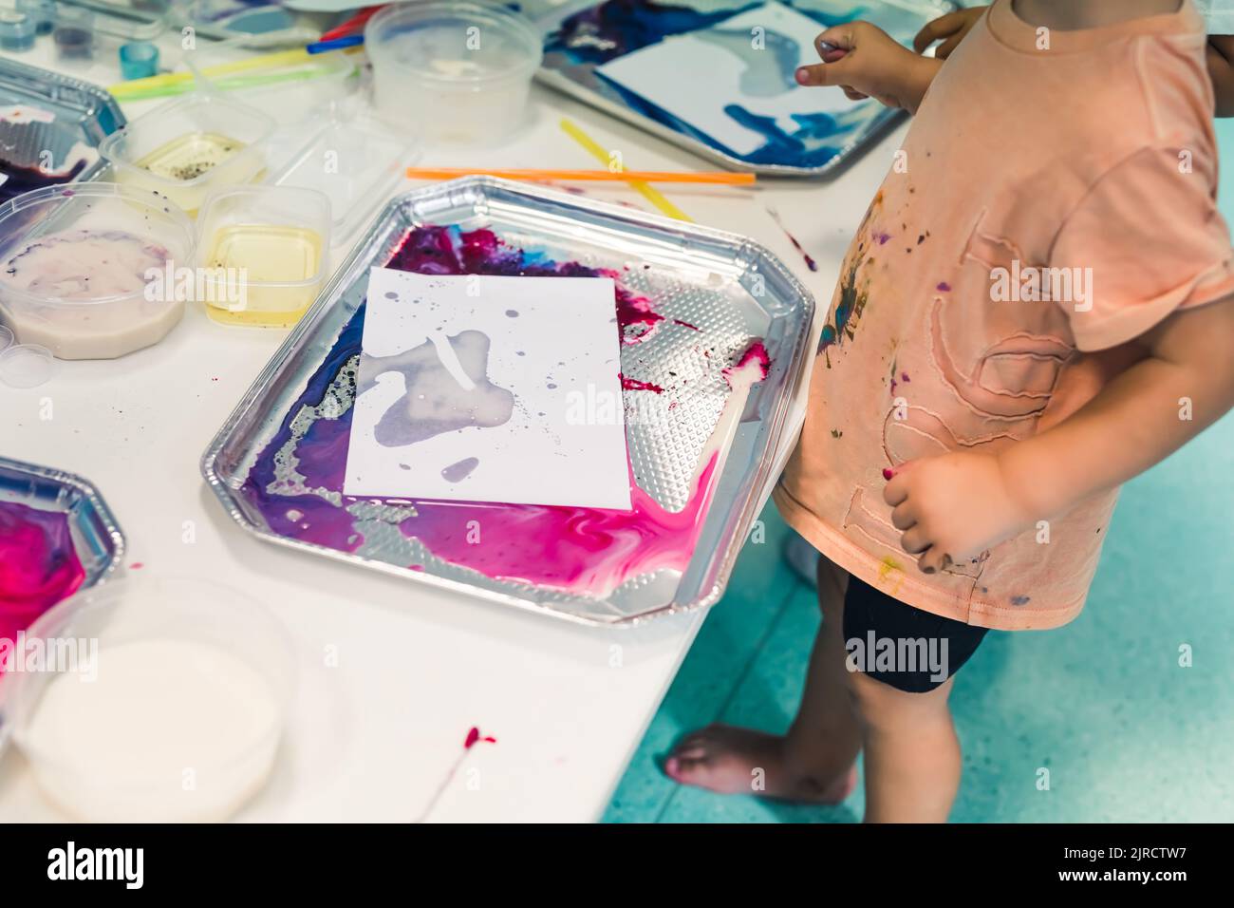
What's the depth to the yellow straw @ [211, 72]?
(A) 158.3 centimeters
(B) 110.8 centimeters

B

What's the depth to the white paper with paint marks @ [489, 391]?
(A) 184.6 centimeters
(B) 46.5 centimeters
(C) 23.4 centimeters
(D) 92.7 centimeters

D

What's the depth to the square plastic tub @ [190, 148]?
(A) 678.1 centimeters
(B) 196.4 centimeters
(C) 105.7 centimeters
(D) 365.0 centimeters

C

